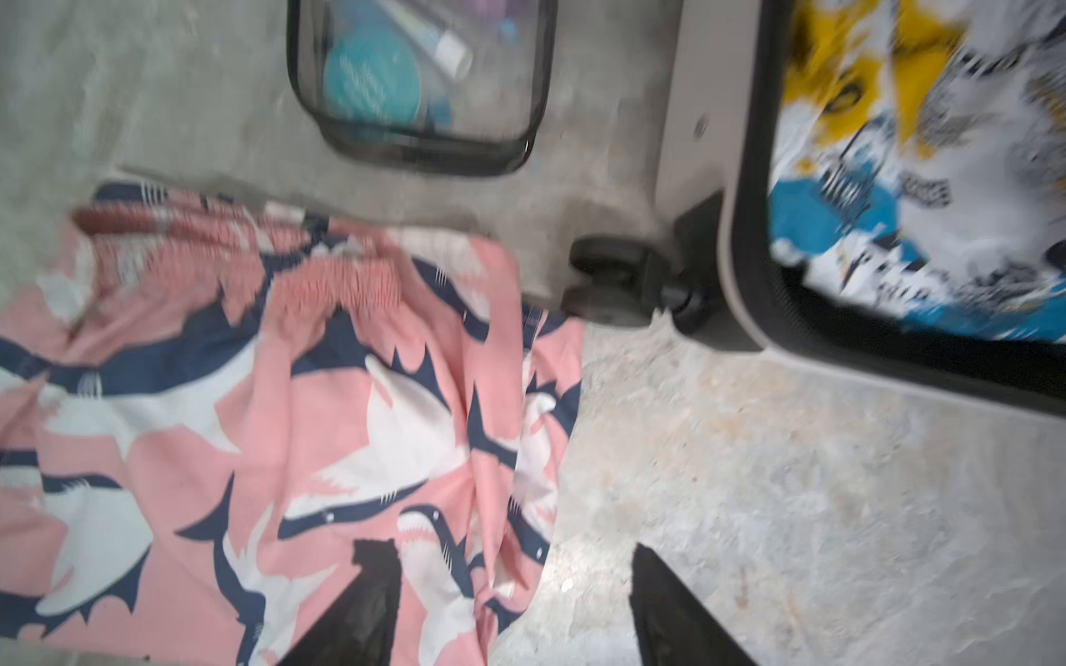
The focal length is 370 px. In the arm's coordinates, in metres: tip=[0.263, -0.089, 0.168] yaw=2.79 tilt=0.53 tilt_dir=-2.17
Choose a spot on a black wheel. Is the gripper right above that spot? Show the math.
Black wheel: at (611, 282)
Spot straight below the gripper: (484, 456)
Error right in the picture ≈ 0.073 m
Error up in the picture ≈ 0.092 m
Picture right, in the arm's axes = (cos(yaw), sin(yaw)) = (cos(2.79), sin(2.79)) = (-0.939, 0.344)
Picture up, in the arm's axes = (-sin(yaw), cos(yaw)) = (-0.344, -0.939)
Move = error right · picture right + error up · picture up = 0.073 · (-0.939, 0.344) + 0.092 · (-0.344, -0.939) = (-0.100, -0.061) m
New position = tip + move = (0.263, -0.089) + (-0.100, -0.061) = (0.163, -0.150) m
Distance to move = √((-0.100)² + (-0.061)²) = 0.117 m
Lined up (within 0.02 m)? 0.117 ≥ 0.02, so no
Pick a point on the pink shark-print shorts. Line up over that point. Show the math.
Pink shark-print shorts: at (289, 404)
Spot straight below the gripper: (484, 456)
Error right in the picture ≈ -0.096 m
Error up in the picture ≈ 0.030 m
Picture right, in the arm's axes = (cos(yaw), sin(yaw)) = (cos(2.79), sin(2.79)) = (-0.939, 0.344)
Picture up, in the arm's axes = (-sin(yaw), cos(yaw)) = (-0.344, -0.939)
Move = error right · picture right + error up · picture up = -0.096 · (-0.939, 0.344) + 0.030 · (-0.344, -0.939) = (0.080, -0.061) m
New position = tip + move = (0.263, -0.089) + (0.080, -0.061) = (0.343, -0.150) m
Distance to move = √(0.080² + (-0.061)²) = 0.101 m
Lined up to begin with (within 0.02 m)? 0.101 ≥ 0.02, so no
